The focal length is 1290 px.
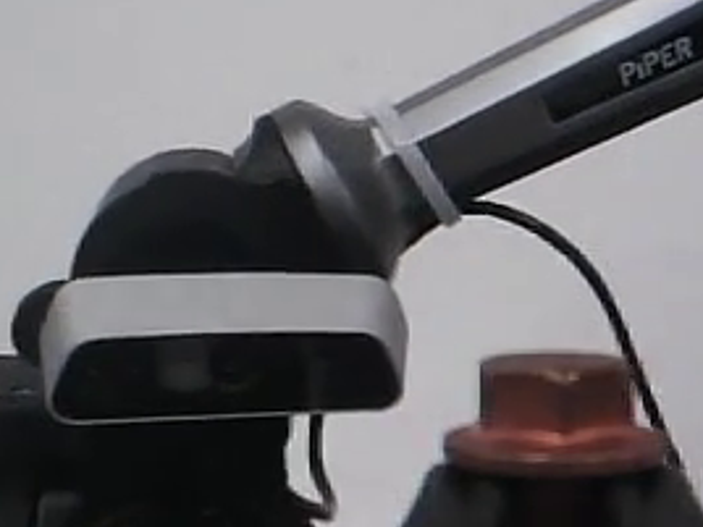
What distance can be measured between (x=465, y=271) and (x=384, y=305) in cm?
49.2

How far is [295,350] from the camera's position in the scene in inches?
10.42

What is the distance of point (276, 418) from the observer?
29.9cm

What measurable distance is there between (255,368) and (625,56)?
134 mm

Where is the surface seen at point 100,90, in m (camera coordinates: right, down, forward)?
(-0.148, -0.104, 0.802)

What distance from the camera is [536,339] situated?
0.765 m

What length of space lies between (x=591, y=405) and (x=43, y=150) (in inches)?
29.38

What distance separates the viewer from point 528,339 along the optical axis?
76.6 cm

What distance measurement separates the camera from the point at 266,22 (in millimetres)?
765

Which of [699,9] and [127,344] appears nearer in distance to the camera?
[127,344]

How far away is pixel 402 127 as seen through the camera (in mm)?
333

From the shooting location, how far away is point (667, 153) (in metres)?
0.717

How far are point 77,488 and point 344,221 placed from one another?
0.273 feet

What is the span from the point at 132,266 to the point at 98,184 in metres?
0.525

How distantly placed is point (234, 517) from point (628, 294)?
48.9 centimetres

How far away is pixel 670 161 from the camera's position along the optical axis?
0.718 meters

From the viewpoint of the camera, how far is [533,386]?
0.109 meters

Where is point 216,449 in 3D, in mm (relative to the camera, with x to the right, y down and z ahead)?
(-29, 40, 290)

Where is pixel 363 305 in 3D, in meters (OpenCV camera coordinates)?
(0.003, 0.009, 0.274)
